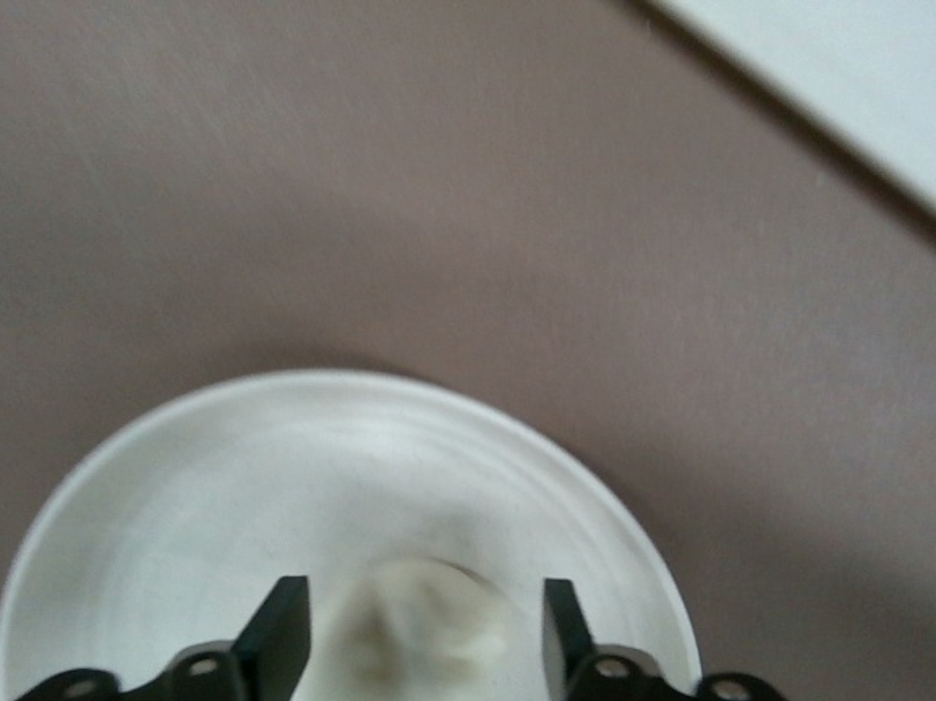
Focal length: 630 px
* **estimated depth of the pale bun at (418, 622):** 19.3 centimeters
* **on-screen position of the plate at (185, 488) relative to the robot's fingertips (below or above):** above
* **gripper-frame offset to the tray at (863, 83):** right: 11.4 centimeters, then up: 14.3 centimeters, then forward: 0.9 centimeters
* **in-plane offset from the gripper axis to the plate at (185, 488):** left: 6.9 centimeters, then up: 3.4 centimeters
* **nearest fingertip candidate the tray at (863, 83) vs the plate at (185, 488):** the plate
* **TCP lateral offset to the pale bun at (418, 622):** left: 0.4 centimeters
